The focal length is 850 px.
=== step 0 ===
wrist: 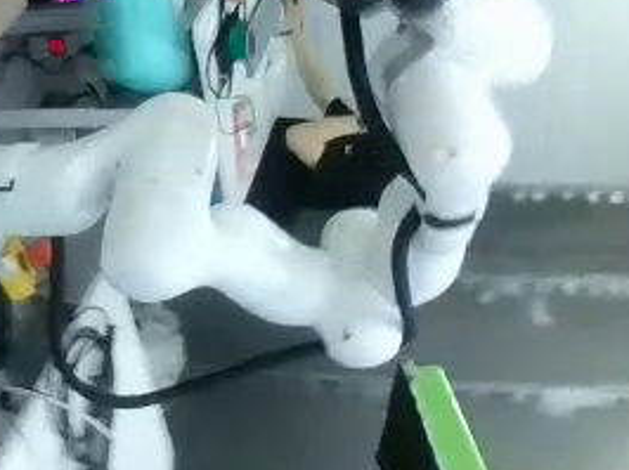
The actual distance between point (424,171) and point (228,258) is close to 33.6 cm.
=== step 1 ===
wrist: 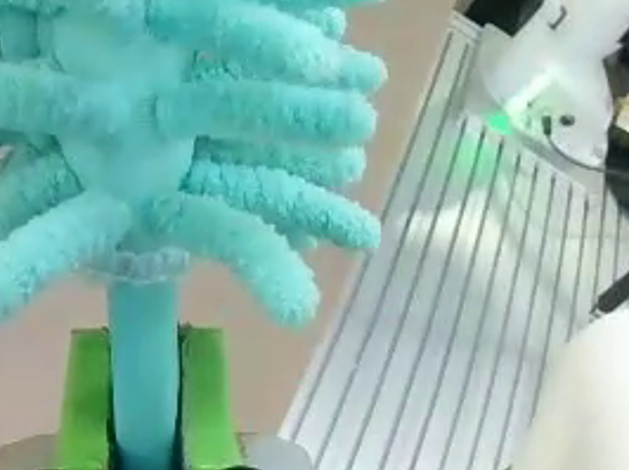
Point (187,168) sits 10.4 cm from the camera.
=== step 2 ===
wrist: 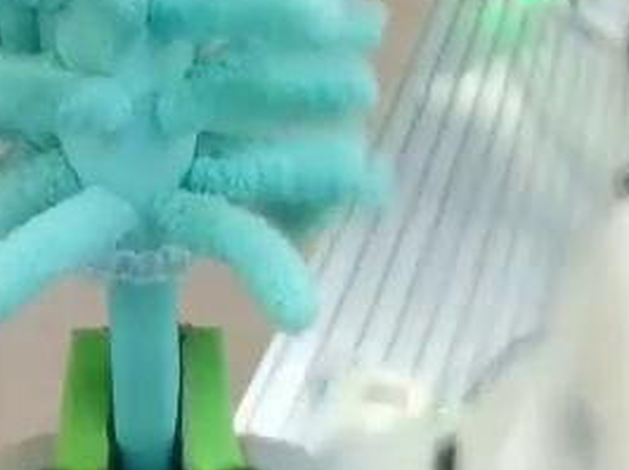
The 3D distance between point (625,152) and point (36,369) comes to 82.1 cm.
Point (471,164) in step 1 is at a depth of 109.1 cm.
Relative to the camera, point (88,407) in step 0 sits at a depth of 128.4 cm.
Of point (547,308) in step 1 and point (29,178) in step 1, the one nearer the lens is point (29,178) in step 1.
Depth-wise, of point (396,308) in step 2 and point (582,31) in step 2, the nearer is point (396,308) in step 2.
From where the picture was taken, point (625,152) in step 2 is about 104.9 cm away.
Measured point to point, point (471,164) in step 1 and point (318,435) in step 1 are 46.8 cm apart.
